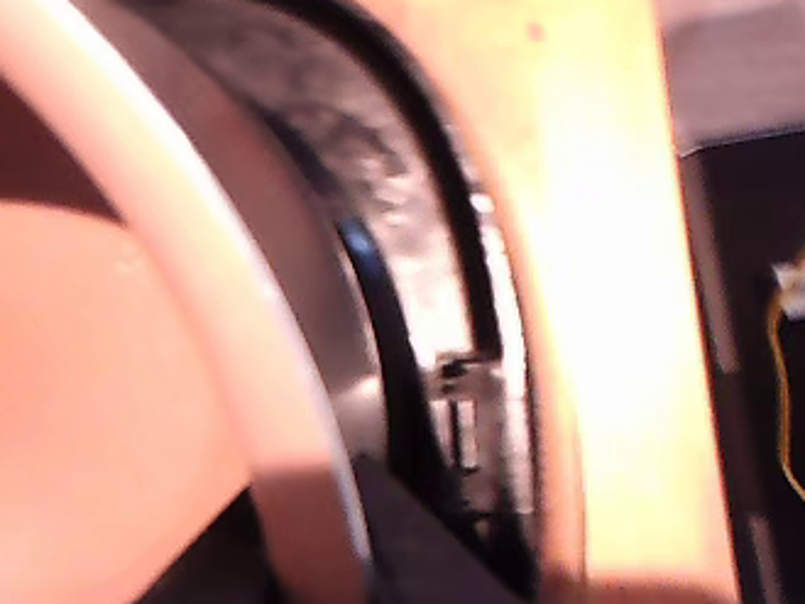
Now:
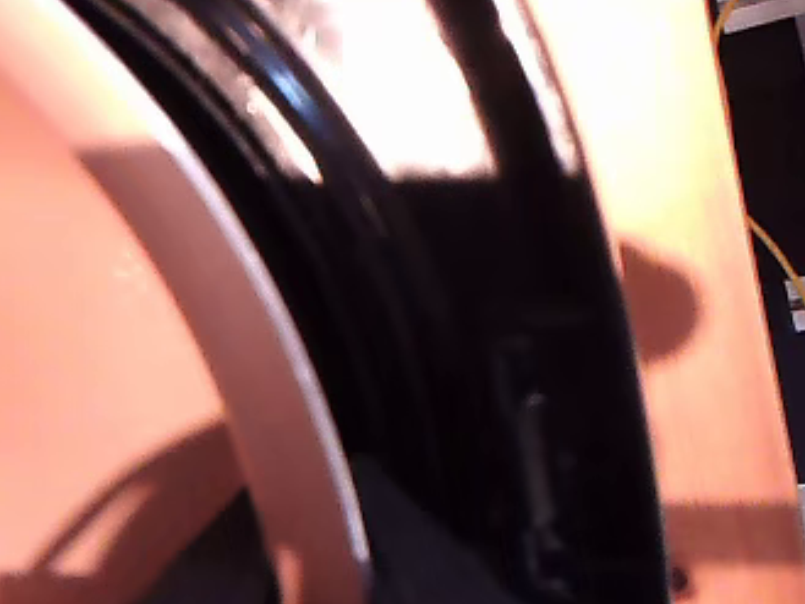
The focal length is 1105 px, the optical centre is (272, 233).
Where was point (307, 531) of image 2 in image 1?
moved
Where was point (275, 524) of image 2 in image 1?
on the gripper
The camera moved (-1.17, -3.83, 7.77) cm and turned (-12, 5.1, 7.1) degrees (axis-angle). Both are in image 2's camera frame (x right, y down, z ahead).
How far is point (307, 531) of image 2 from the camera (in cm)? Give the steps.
In image 1: it moved, so can't triangulate
Depth by eye ≈ 9.8 cm
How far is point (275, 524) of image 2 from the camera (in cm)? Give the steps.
In image 1: it moves with the camera, so can't triangulate
Depth by eye ≈ 9.9 cm
